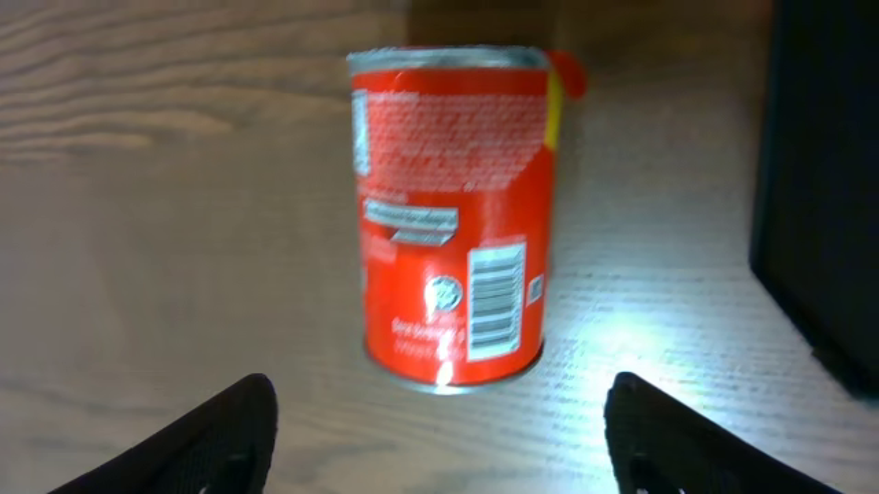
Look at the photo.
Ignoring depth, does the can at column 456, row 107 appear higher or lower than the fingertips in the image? Higher
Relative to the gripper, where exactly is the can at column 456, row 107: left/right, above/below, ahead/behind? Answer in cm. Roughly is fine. Right 1cm / up 6cm / forward 5cm
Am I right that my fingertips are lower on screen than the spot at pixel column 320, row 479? No
